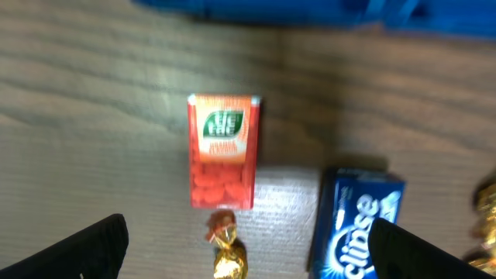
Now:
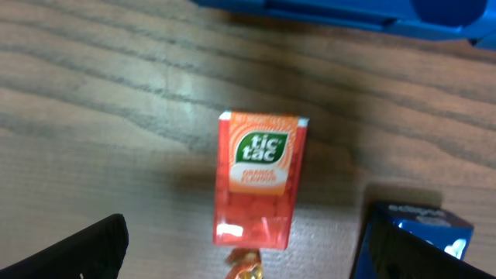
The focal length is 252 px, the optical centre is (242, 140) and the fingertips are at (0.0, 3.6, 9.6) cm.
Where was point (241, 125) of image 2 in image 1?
[205, 106]
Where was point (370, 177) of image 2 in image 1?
[324, 148]
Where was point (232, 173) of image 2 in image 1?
[201, 146]
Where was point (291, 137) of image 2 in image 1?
[246, 113]
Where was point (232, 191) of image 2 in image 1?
[203, 161]
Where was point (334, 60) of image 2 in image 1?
[282, 49]
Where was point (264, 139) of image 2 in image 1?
[224, 116]
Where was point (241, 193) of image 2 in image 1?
[210, 163]
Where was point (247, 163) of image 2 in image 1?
[213, 138]
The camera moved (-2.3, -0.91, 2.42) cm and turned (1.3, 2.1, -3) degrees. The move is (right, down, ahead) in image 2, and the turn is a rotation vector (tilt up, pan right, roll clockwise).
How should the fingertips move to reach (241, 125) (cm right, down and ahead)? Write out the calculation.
In image 1: (205, 106)
Lens distortion: small
Corrected for the turn = (205, 106) rotated by (-1.3, -2.1, 3) degrees = (197, 109)
Parallax in x = 197 - 241 = -44 px
Pixels from centre = 197 - 242 = -45 px
Depth = (focal length · move right - pixels from centre · move ahead) / parallax = (252 · (-2.3) - (-45) · 2.42) / (-44) = (-579.6 - (-108.9)) / (-44) = -470.7 / (-44) = 10.7 cm
Right of the camera = (x - centre x) · depth / focal length = (241 - 242) · 10.7 / 252 = 0.0 cm
Down from the camera = (y - centre y) · depth / focal length = (125 - 140) · 10.7 / 252 = -0.6 cm
From the fingertips = (right, down, depth) - fingertips = (0.0, -0.6, 10.7) - (0.0, 3.6, 9.6) = (0.0, -4.2, 1.1) cm
Between the fingers? no
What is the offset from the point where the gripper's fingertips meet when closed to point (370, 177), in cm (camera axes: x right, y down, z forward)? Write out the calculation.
In image 1: (324, 148)
Lens distortion: small
Corrected for the turn = (324, 148) rotated by (-1.3, -2.1, 3) degrees = (313, 158)
Parallax in x = 313 - 370 = -57 px
Pixels from centre = 313 - 242 = 71 px
Depth = (focal length · move right - pixels from centre · move ahead) / parallax = (252 · (-2.3) - 71 · 2.42) / (-57) = (-579.6 - 171.82) / (-57) = -751.42 / (-57) = 13.2 cm
Right of the camera = (x - centre x) · depth / focal length = (370 - 242) · 13.2 / 252 = 6.7 cm
Down from the camera = (y - centre y) · depth / focal length = (177 - 140) · 13.2 / 252 = 1.9 cm
From the fingertips = (right, down, depth) - fingertips = (6.7, 1.9, 13.2) - (0.0, 3.6, 9.6) = (6.7, -1.7, 3.6) cm
Between the fingers? no
